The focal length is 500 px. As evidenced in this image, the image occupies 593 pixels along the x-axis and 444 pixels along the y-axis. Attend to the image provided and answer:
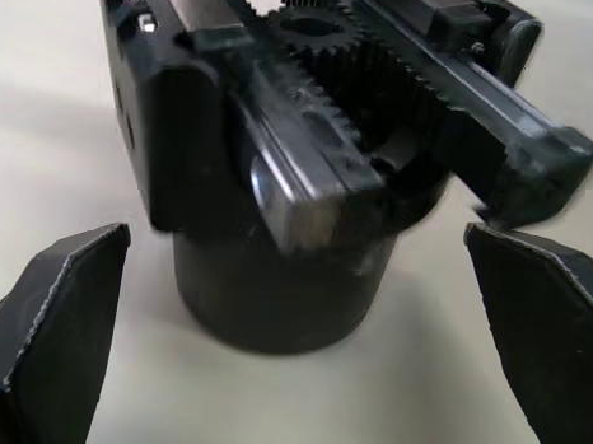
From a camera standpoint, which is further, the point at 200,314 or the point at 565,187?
the point at 200,314

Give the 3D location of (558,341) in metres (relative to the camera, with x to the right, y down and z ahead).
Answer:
(0.037, 0.017, 0.073)

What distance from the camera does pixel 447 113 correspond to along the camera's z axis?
0.07 m

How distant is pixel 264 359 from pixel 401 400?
0.03 metres

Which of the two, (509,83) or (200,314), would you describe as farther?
(200,314)

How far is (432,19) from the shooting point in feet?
0.24

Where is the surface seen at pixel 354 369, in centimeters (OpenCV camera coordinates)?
(1.2, 3.2, 11.0)

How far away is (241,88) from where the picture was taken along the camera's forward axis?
0.06 m

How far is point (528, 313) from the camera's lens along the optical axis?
81 mm

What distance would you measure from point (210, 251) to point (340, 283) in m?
0.03

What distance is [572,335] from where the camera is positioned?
0.07 meters

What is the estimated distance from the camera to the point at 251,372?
0.11 m

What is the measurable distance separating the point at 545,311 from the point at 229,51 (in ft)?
0.19

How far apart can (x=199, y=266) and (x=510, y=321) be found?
0.06 m

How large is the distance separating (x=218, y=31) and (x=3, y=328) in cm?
4.7

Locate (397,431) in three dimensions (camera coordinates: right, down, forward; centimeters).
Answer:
(1.9, 4.1, 10.0)

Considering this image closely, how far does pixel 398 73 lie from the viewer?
0.239 ft

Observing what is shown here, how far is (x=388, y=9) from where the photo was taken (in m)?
0.08

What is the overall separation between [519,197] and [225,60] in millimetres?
40

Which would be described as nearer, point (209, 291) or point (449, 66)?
point (449, 66)

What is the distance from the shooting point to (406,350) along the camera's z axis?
11.4cm
